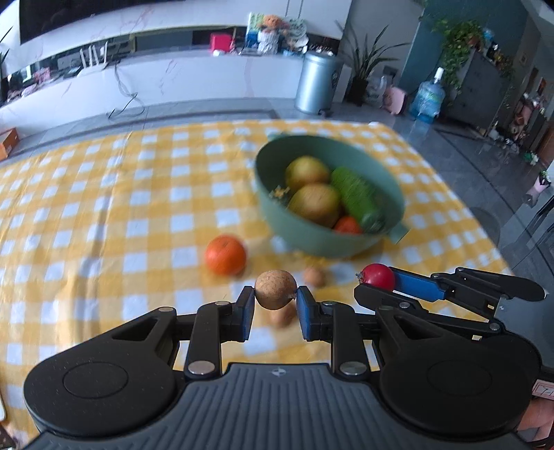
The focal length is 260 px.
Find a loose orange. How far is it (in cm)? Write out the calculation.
Position in the image: (224, 254)
Edges: (203, 255), (247, 255)
Size in the image = 247 − 203 = 44 px
True size ≈ 4.7 cm
Depth = focal length × true size ÷ size in the image = 260 × 4.7 ÷ 44 = 27.8 cm
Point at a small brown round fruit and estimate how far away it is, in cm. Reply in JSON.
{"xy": [276, 289], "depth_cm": 14.6}
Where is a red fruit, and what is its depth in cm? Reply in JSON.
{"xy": [378, 274], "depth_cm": 18.4}
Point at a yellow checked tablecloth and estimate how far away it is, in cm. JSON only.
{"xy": [103, 214], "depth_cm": 31.1}
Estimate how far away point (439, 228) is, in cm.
40.6
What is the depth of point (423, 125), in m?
1.978
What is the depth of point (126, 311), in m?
0.237
